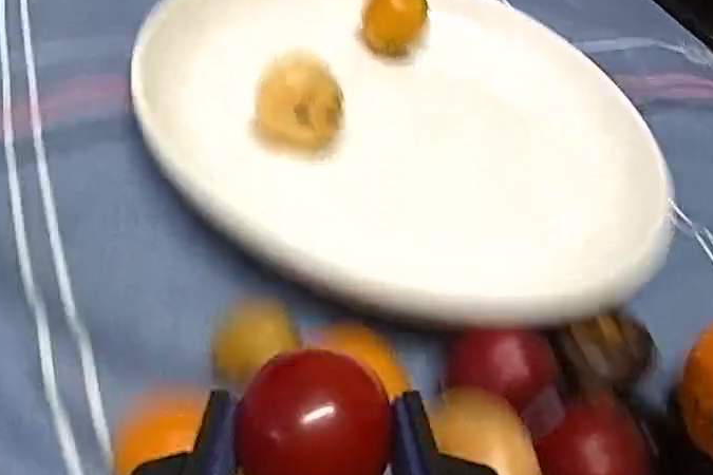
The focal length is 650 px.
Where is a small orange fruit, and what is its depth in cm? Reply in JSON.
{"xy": [394, 19], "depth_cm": 33.0}
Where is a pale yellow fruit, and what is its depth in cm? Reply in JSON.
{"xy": [297, 99], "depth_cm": 25.8}
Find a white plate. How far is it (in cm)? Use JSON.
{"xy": [480, 228], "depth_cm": 27.1}
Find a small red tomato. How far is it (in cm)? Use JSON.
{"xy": [312, 434], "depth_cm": 10.8}
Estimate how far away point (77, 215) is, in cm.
24.1
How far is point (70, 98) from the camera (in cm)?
28.0
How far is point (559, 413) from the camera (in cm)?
18.7
